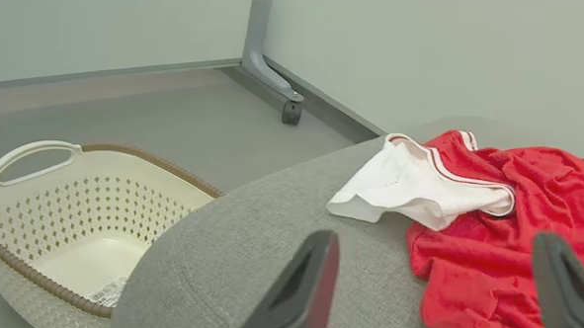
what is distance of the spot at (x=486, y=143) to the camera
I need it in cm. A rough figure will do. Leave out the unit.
50
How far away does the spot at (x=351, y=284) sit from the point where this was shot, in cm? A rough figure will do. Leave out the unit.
29
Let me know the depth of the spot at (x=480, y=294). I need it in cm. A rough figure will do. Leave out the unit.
25
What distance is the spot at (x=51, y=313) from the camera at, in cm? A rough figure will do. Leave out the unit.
52
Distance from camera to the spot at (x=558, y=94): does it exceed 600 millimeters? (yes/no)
Yes.
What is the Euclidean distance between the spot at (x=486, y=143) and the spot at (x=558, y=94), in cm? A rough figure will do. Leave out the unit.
37
